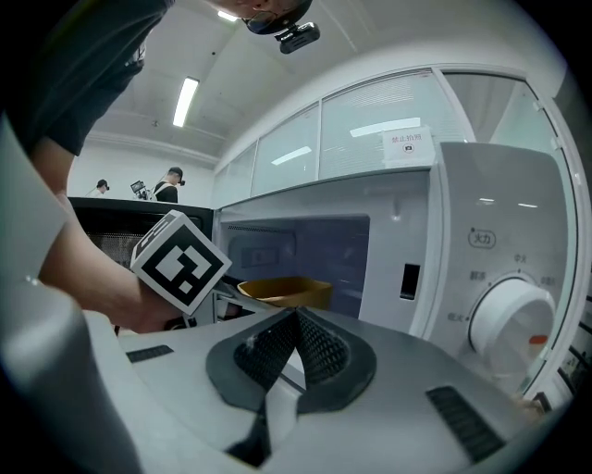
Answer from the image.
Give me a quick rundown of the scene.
A gripper with dark textured fingers is in front of a white microwave that has a yellowish container in its cavity. A person's arm reaches in on the left next to a cube with a black-and-white marker. Behind are glass partitions, ceiling lights and other people in the room.
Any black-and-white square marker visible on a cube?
Yes, on the white cube.
how far away is the surface at (319,189) from the container at (285,292)
Answer in cm. Digits only.
25.1
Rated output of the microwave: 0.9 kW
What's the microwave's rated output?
0.9 kW
Quick one: depth of the surface at (409,260)? Answer in cm. Digits only.
7.6
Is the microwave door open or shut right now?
The microwave door is open.
